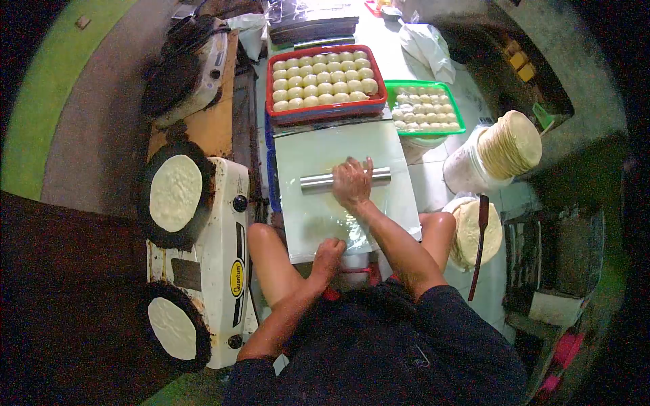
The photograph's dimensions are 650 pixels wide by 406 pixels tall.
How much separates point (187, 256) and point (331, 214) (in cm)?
46.0

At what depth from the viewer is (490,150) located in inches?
24.29

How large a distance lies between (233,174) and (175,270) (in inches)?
14.38

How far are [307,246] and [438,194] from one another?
0.868m

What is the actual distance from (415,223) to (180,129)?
0.884 m

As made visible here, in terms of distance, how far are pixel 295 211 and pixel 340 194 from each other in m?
0.148

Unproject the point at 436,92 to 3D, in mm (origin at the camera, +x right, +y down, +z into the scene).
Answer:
(521, -493, 720)

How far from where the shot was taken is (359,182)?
0.523 metres

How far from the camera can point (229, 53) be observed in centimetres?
65.3

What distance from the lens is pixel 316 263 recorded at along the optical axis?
50.1 cm

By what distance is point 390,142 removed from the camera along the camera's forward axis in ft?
2.047

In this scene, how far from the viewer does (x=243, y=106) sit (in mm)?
1037

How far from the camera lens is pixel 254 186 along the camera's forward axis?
1.019 metres

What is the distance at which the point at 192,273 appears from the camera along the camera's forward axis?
1.695 feet

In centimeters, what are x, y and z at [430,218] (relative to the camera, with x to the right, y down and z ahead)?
(34.1, 4.7, 57.1)

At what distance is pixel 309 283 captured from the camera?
46.7 centimetres

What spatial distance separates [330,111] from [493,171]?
0.705m

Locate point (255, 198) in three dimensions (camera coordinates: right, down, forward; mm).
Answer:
(-317, -22, 1002)
